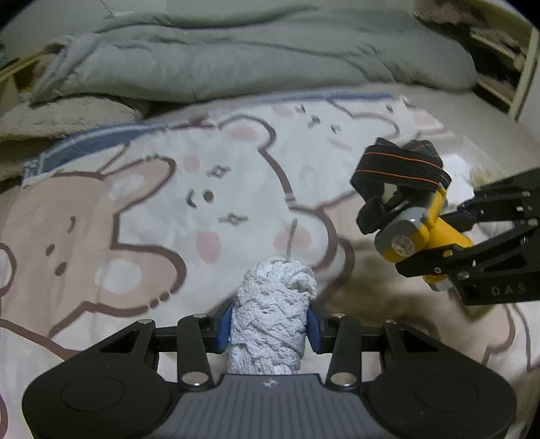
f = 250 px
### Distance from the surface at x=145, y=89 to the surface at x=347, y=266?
about 56.4 cm

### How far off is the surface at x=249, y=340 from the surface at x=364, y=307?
about 15.8 cm

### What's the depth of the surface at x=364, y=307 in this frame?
about 23.6 cm

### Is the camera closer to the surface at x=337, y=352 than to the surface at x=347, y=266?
yes

